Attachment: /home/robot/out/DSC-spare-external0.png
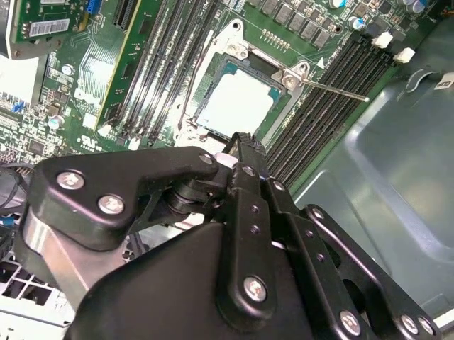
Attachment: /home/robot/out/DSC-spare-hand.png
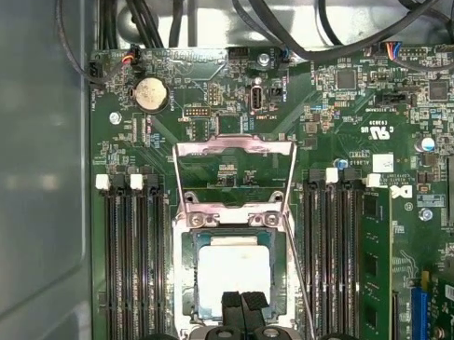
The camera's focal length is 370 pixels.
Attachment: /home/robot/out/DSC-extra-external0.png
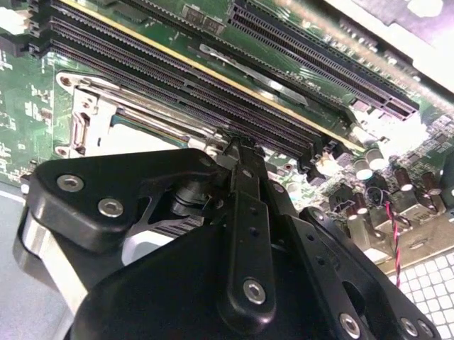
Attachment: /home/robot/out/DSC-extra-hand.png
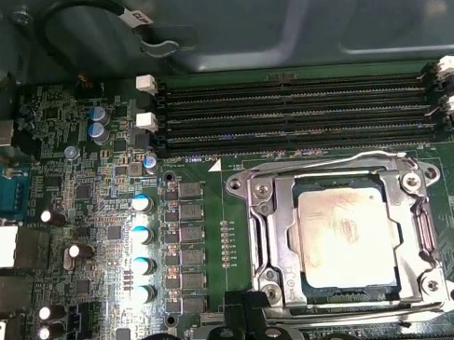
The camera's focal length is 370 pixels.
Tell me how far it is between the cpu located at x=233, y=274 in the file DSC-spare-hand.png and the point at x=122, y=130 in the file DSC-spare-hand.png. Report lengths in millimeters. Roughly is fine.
113
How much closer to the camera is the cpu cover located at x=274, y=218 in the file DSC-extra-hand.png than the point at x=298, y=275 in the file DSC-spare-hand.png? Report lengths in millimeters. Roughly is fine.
60
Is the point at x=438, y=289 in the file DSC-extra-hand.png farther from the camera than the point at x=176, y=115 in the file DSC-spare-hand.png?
No.
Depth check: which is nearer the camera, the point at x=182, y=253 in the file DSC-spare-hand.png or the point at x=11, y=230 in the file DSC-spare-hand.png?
point at x=11, y=230 in the file DSC-spare-hand.png
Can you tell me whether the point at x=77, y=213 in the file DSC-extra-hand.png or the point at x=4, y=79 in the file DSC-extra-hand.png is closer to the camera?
point at x=4, y=79 in the file DSC-extra-hand.png
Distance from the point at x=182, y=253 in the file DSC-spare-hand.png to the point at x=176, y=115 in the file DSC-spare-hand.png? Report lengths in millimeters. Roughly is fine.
87
